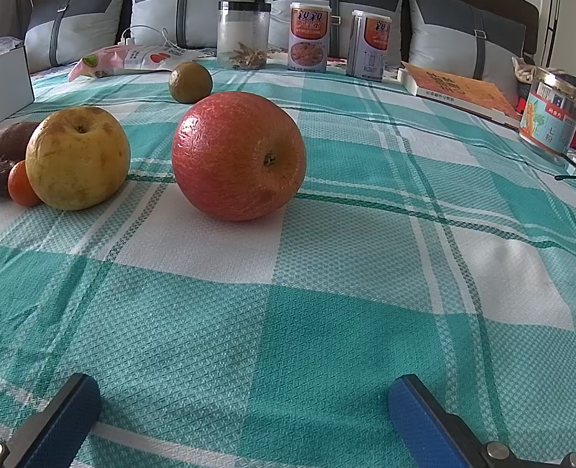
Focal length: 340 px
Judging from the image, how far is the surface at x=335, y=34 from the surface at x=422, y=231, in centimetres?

123.8 cm

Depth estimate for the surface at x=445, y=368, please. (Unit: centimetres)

11.9 cm

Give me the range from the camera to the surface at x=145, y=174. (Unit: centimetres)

21.2 cm

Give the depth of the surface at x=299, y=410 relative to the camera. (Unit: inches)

4.0 in

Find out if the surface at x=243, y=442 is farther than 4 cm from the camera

yes

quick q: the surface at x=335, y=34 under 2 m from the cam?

yes

